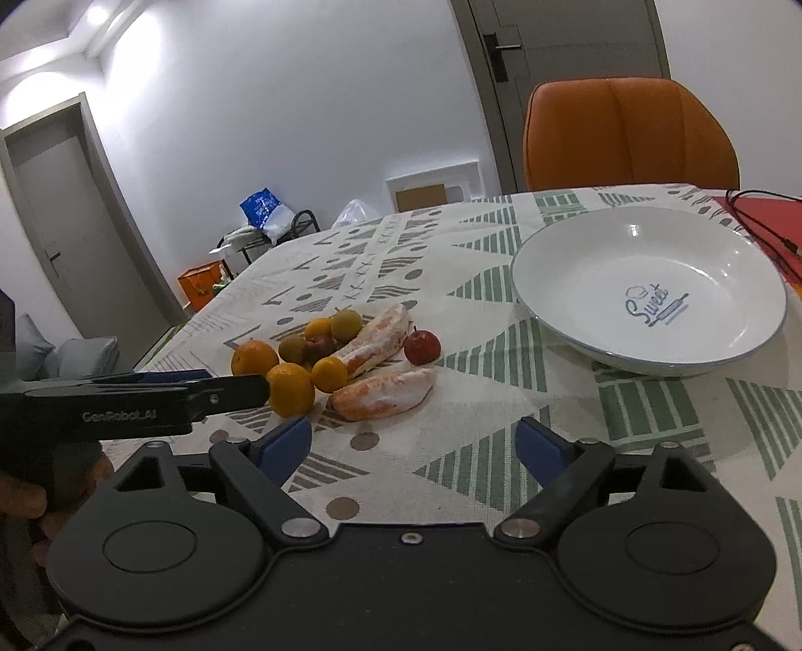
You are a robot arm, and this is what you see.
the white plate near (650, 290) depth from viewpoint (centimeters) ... 24.1
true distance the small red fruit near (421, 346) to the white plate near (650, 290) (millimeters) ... 179
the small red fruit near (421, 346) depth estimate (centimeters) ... 25.4
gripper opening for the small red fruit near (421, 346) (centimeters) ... 2.4
